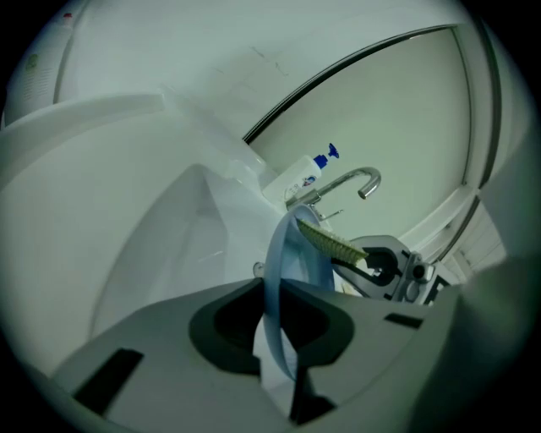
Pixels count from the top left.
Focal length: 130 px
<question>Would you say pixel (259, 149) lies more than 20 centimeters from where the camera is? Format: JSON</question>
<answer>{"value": true}</answer>
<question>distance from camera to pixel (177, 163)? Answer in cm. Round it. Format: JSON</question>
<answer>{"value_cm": 17}</answer>
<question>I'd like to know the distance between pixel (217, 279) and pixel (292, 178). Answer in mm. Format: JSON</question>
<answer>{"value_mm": 271}</answer>
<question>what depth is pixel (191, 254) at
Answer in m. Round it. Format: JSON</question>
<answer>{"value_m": 0.23}</answer>
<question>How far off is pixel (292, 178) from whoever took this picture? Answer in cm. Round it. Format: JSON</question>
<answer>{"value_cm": 28}</answer>
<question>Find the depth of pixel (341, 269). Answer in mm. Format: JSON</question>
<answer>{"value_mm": 150}</answer>
